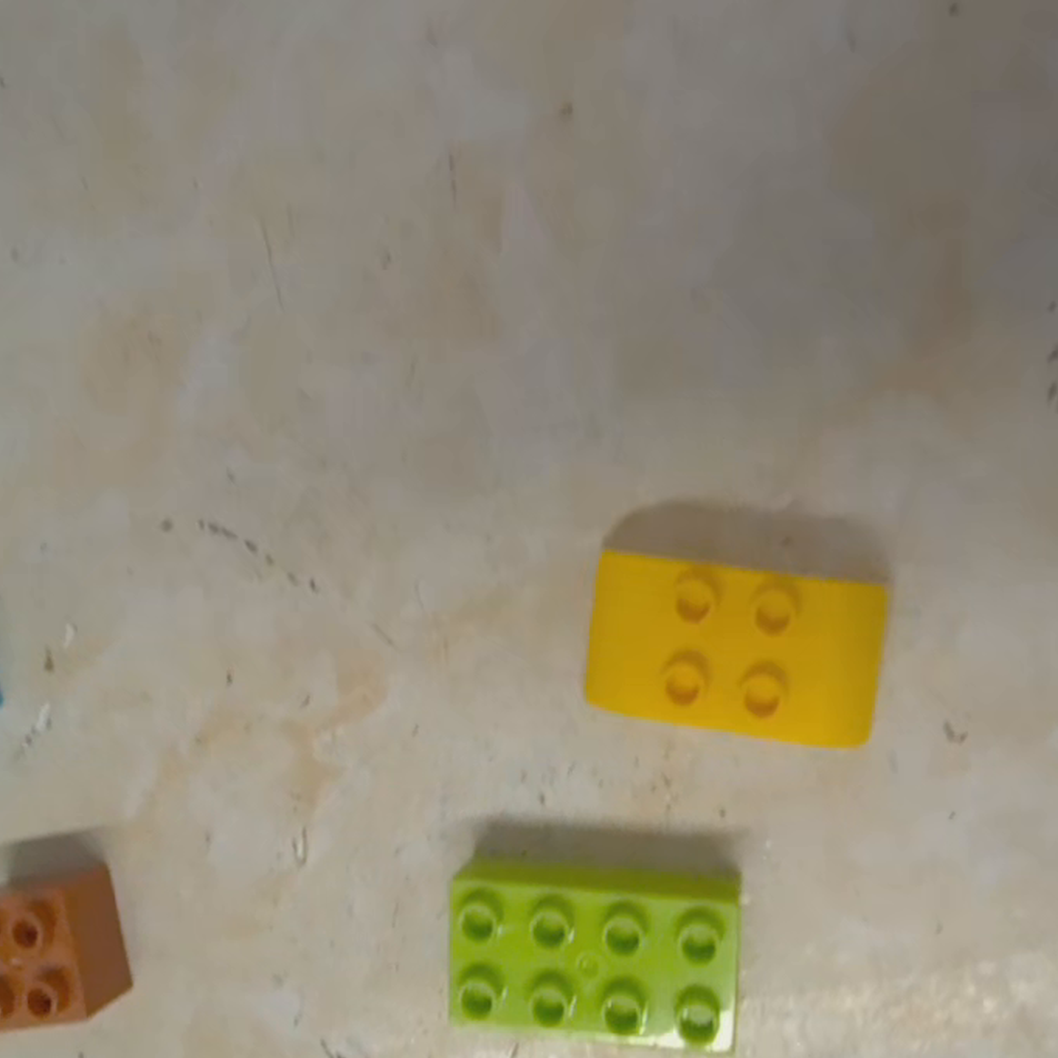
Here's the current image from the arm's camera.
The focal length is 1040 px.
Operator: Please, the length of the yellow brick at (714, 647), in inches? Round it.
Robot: I make the yellow brick at (714, 647) about 2 inches.
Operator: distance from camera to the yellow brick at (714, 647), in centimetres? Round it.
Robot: Approximately 21 centimetres.
